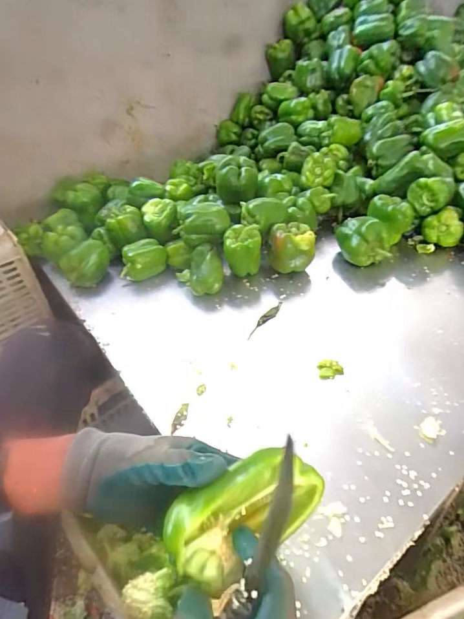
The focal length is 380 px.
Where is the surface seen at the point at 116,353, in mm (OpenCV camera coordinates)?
(-201, 76, 657)

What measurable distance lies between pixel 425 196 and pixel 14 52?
1018mm

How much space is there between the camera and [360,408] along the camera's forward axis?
53.2 centimetres

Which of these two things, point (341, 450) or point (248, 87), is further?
point (248, 87)

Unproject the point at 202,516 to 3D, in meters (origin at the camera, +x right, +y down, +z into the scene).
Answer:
(-0.023, 0.160, 0.293)

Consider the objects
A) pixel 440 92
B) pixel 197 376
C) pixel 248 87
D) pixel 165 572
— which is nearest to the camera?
pixel 165 572

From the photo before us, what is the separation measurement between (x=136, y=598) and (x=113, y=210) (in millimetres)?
716

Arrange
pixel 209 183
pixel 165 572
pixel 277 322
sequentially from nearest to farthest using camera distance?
pixel 165 572, pixel 277 322, pixel 209 183

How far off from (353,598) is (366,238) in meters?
0.615

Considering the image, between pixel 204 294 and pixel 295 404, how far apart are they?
31.1 centimetres

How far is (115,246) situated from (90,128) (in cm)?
45.2

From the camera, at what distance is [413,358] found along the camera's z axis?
0.589 meters

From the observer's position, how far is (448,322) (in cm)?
64.3

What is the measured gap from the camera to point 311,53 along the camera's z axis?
1403 mm

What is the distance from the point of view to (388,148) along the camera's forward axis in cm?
102.5

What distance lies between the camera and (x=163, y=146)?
3.785ft

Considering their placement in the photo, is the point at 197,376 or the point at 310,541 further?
the point at 197,376

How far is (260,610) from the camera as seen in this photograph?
0.243 metres

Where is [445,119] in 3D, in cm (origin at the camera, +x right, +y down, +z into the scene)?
(57.1, -50.7, 101.2)

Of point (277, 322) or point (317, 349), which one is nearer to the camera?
point (317, 349)

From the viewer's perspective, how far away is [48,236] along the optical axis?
84.7 cm

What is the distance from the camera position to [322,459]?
474mm

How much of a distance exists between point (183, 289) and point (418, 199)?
0.551 meters
